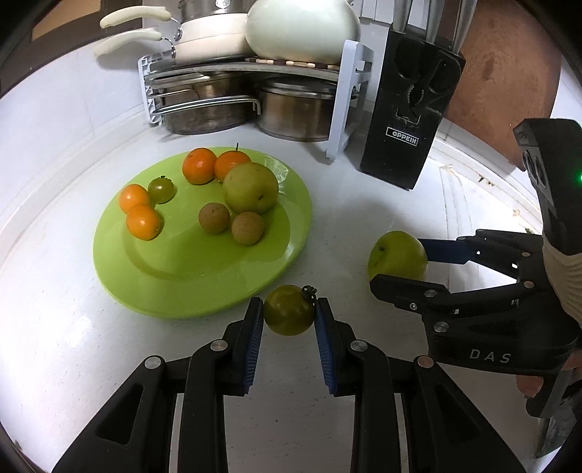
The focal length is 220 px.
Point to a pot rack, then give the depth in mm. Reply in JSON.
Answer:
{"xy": [240, 69], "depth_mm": 219}

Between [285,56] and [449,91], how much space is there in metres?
0.193

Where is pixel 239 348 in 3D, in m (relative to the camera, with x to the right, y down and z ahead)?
(-0.018, 0.038, 0.077)

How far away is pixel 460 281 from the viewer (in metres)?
0.181

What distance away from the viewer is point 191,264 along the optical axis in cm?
16.8

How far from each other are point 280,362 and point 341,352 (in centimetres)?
7.3

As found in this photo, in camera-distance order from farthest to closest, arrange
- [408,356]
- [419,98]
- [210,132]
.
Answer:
[210,132]
[419,98]
[408,356]

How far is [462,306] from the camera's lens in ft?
0.269

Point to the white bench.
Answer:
(54, 328)

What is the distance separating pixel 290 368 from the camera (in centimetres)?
13.0

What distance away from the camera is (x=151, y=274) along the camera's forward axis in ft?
0.509

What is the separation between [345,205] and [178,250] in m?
0.173

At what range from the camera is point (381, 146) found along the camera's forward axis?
0.804 ft

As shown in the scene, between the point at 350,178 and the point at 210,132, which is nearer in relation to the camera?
the point at 350,178

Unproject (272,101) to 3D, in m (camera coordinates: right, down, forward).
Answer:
(-0.024, -0.217, 0.282)

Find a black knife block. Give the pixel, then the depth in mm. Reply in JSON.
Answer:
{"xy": [407, 119], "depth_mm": 210}

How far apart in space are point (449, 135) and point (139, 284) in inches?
20.84

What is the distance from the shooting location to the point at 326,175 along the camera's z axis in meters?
0.268

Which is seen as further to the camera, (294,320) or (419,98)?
(419,98)

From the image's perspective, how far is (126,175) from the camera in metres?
0.256
